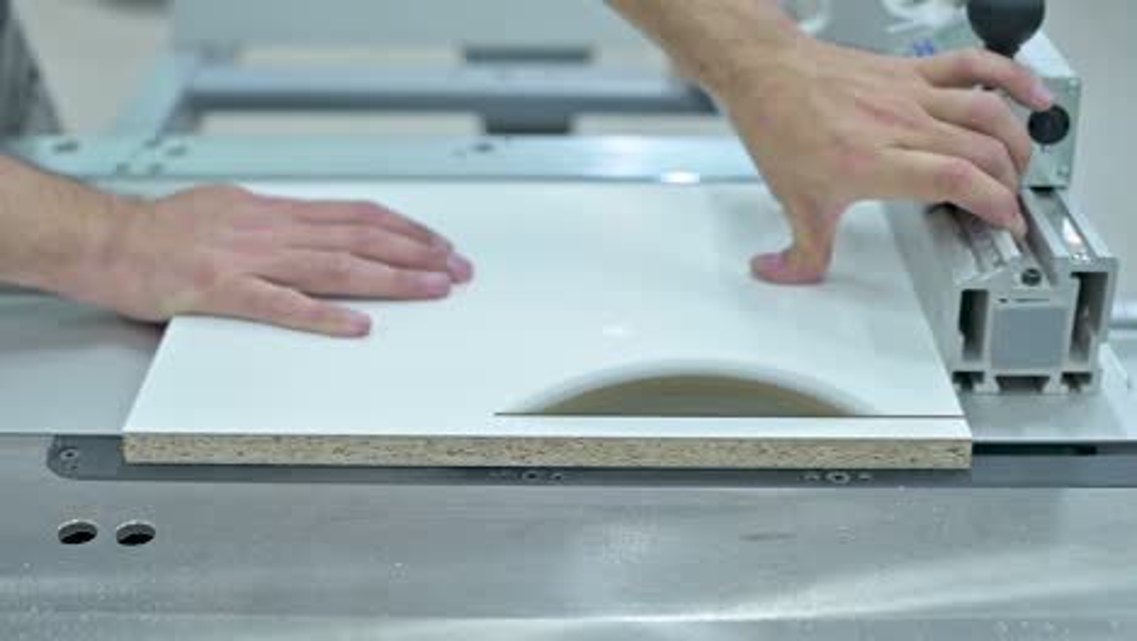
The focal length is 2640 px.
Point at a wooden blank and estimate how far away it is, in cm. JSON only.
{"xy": [577, 350], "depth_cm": 143.3}
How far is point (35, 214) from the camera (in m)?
1.494
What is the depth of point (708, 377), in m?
1.430
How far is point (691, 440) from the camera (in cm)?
137.4
